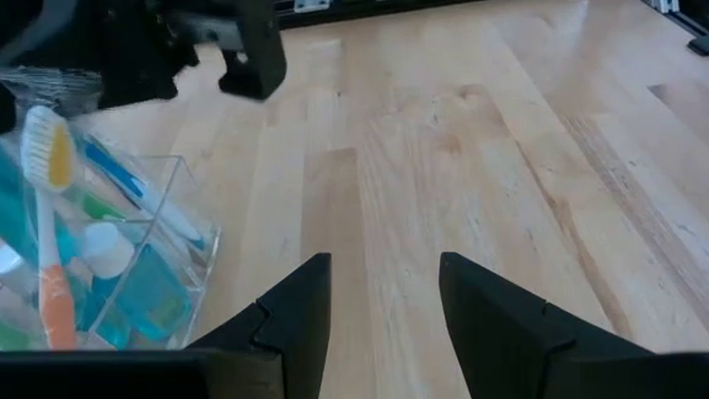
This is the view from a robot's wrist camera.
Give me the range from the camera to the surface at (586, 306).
0.238 metres
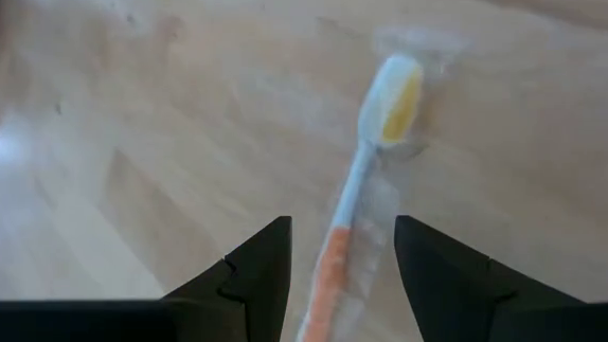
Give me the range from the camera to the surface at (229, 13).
0.171 metres
